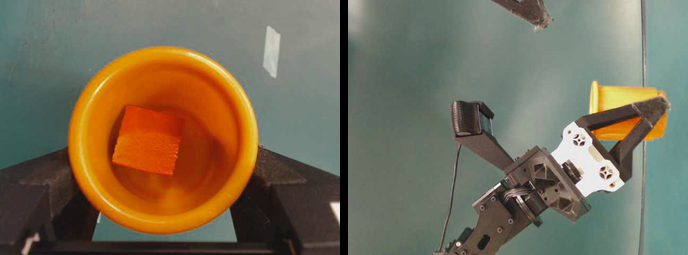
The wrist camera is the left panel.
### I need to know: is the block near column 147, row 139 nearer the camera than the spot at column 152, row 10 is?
Yep

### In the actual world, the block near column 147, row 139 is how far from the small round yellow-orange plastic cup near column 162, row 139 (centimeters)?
0.5

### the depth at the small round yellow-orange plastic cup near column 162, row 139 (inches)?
4.8

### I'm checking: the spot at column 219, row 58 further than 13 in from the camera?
Nope

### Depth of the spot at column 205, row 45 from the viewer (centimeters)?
23.8

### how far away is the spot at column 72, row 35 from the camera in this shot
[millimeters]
230

